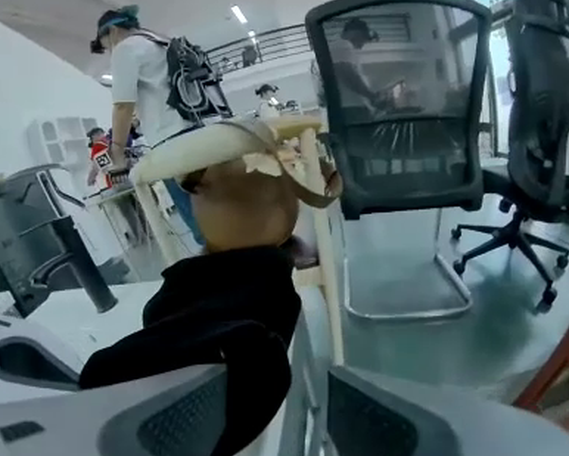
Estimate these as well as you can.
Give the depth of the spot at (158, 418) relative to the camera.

I'd estimate 51 millimeters.

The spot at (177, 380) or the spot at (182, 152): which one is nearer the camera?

The closer one is the spot at (177, 380).

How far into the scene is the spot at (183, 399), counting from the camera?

It's roughly 64 millimeters from the lens.

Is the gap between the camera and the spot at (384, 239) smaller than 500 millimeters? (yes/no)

No

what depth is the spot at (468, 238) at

Around 1127 millimeters.

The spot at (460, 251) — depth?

I'd estimate 1047 millimeters.

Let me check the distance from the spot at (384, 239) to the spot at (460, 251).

roughly 442 millimeters

